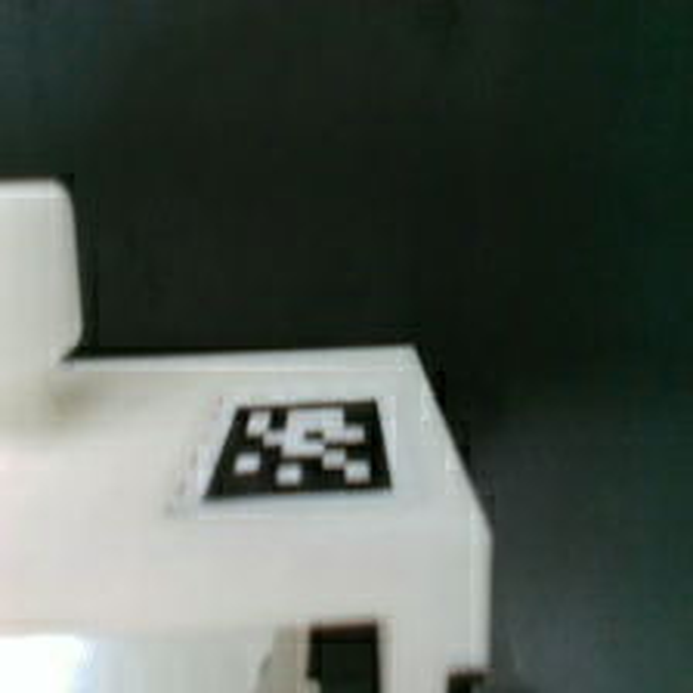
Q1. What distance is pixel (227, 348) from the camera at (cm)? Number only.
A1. 9.3

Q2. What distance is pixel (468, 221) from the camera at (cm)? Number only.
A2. 9.1

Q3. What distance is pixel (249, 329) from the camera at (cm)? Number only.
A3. 9.3

